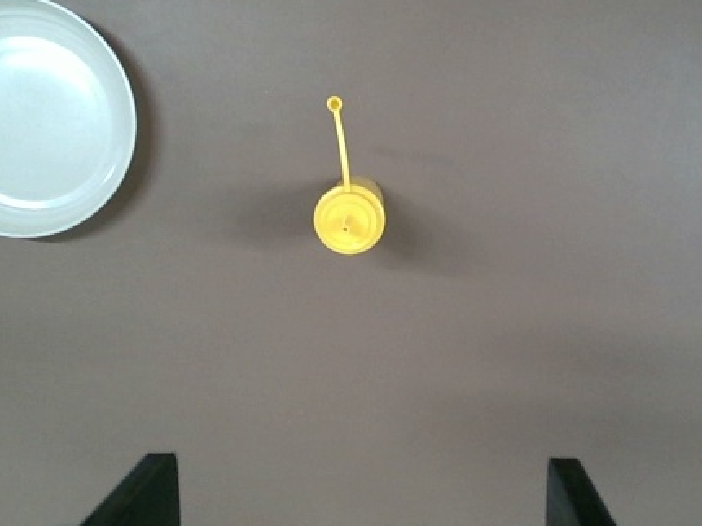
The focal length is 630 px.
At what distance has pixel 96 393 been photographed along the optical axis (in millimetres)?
604

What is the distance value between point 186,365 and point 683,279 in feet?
1.524

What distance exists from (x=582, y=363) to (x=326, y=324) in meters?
0.241

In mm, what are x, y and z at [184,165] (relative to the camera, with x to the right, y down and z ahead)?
(-144, -86, 563)

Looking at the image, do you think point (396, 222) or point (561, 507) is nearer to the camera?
point (561, 507)

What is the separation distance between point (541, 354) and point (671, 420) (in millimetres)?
147

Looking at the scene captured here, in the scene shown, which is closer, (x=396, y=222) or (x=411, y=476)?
(x=396, y=222)

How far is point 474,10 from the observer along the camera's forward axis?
527 mm

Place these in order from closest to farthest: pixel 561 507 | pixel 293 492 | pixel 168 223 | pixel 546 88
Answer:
pixel 561 507 < pixel 546 88 < pixel 168 223 < pixel 293 492

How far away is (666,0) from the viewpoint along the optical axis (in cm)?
51.7

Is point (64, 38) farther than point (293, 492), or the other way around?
point (293, 492)

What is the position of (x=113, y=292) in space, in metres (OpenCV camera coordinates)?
(-0.212, 0.026, 0.586)

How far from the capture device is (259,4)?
536 mm

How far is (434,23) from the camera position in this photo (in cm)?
53.1

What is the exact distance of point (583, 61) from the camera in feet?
1.736

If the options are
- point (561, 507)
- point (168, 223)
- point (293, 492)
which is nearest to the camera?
point (561, 507)

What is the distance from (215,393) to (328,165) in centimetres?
23.5

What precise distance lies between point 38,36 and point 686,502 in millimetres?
729

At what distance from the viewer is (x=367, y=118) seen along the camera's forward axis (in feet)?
1.795

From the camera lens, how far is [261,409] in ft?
1.966

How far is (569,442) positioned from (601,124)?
29.9 centimetres

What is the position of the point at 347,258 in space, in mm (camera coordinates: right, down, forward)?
(-2, -5, 570)

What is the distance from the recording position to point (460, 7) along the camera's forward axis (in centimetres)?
52.7
